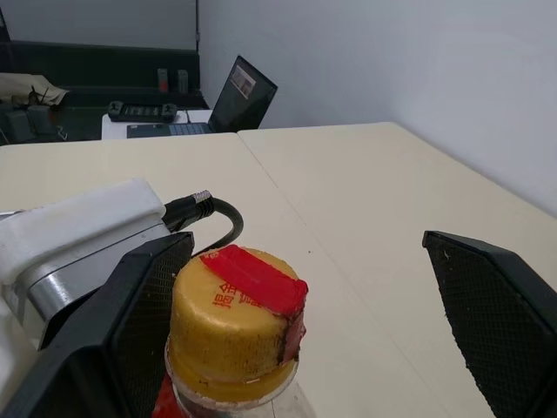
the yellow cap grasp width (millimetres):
31
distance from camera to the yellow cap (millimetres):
70
